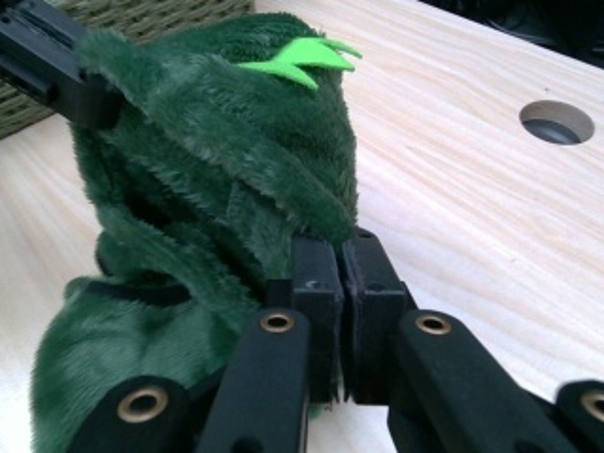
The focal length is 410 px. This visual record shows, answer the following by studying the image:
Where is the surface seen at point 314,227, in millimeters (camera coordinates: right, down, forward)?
(3, 0, 96)

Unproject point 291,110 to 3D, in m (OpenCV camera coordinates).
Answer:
(-0.002, -0.026, 0.093)

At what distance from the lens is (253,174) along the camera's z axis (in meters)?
0.09

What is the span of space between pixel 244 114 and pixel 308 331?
0.05 meters

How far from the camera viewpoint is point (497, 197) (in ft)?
0.86

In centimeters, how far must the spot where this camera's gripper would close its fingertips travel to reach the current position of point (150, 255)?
6.9

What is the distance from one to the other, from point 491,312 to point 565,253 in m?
0.06

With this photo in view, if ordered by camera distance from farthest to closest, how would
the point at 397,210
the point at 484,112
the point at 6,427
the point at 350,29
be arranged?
the point at 350,29, the point at 484,112, the point at 397,210, the point at 6,427

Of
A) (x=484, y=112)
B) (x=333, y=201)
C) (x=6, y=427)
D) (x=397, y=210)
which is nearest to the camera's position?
(x=333, y=201)

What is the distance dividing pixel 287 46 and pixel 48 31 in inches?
3.34

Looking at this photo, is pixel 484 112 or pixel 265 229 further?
pixel 484 112

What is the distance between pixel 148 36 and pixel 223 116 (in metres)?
0.32

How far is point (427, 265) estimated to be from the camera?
0.772ft

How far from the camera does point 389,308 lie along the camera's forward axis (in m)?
0.07

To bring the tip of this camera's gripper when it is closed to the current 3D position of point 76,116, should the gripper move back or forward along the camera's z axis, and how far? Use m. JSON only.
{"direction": "forward", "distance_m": 0.023}

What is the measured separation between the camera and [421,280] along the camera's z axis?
0.23 metres

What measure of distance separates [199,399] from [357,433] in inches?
5.88

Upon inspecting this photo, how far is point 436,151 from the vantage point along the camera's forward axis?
28.9 cm

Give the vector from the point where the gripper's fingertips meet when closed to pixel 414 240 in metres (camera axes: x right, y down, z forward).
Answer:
(0.061, 0.002, 0.133)

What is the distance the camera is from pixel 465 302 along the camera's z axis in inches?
8.69

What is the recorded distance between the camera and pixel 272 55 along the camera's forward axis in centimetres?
10.0

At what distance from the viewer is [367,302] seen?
2.92 inches

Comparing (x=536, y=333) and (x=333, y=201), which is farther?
(x=536, y=333)

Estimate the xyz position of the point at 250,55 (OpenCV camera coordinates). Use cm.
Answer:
(-1.3, -4.2, 10.1)

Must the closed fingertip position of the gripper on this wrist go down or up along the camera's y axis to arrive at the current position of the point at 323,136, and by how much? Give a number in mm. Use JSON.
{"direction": "up", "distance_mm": 28}

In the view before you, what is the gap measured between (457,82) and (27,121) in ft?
1.15

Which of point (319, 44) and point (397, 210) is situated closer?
point (319, 44)
